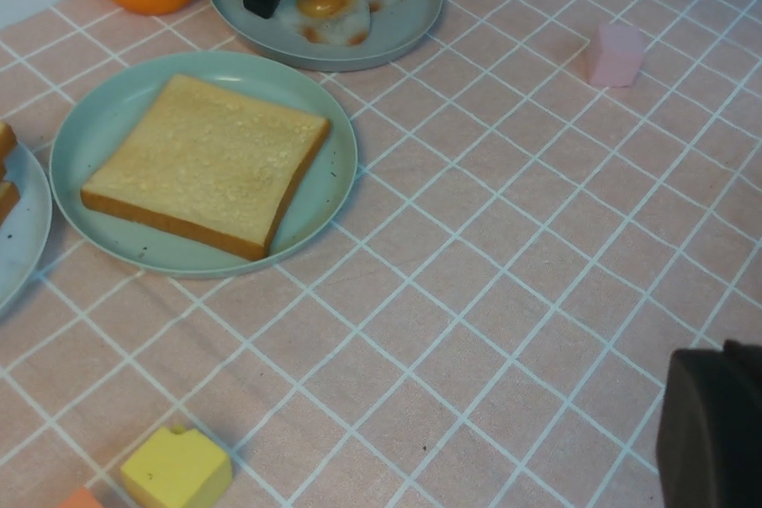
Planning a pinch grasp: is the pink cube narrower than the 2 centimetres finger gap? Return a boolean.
false

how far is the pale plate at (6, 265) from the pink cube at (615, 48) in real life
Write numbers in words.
forty-four centimetres

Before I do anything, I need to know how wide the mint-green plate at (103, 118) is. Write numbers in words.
nineteen centimetres

